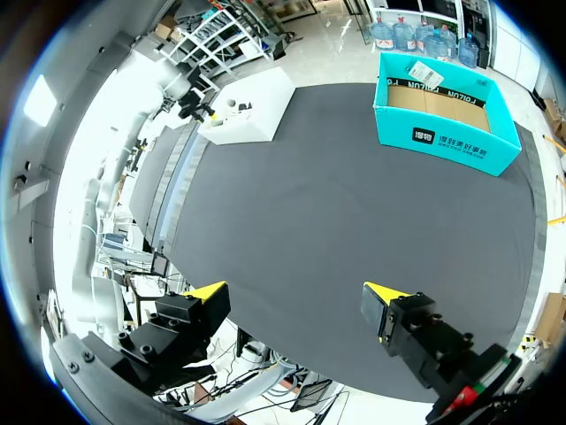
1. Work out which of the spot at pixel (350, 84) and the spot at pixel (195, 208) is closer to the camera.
Going with the spot at pixel (350, 84).
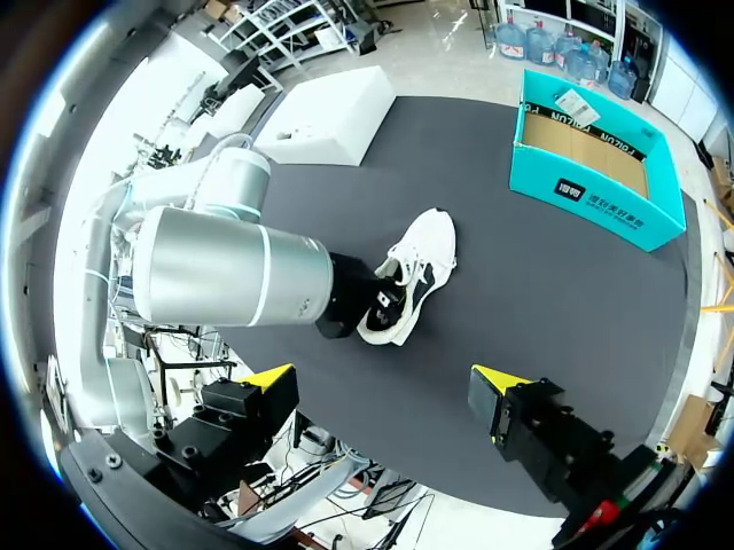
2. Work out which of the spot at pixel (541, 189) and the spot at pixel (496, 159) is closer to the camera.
Going with the spot at pixel (541, 189).
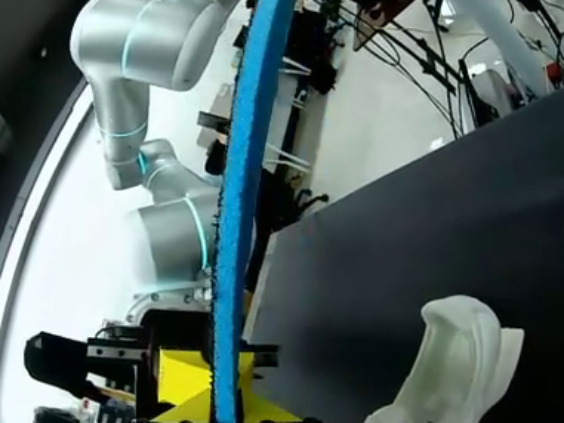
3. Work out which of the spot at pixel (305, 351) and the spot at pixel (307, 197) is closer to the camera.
Going with the spot at pixel (305, 351).
